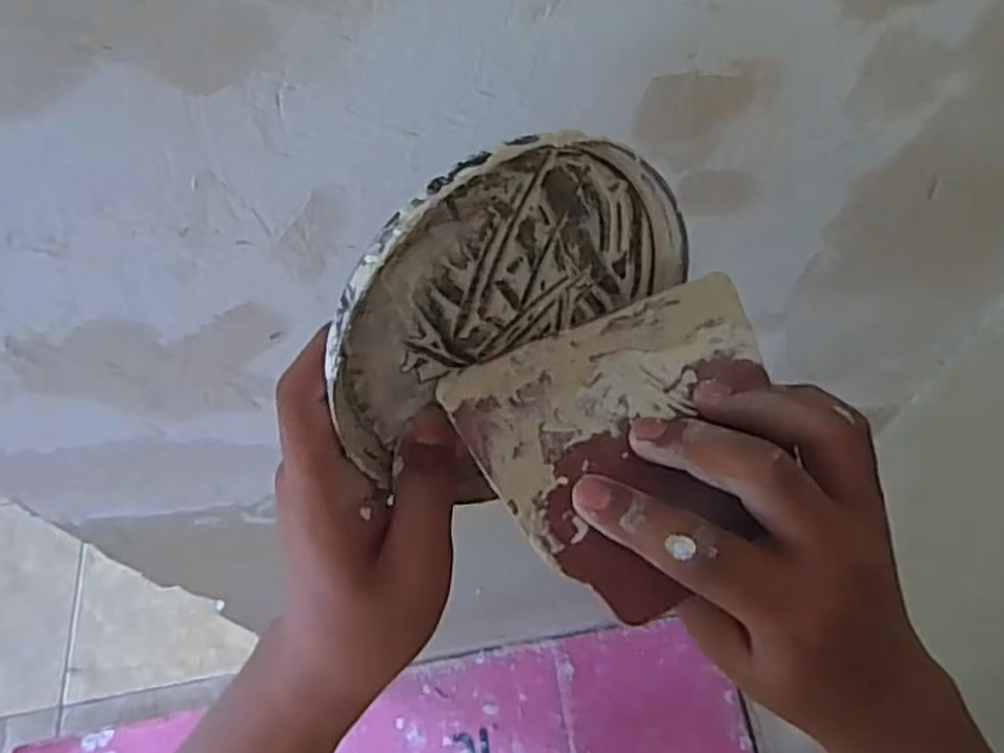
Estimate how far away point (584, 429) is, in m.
0.278
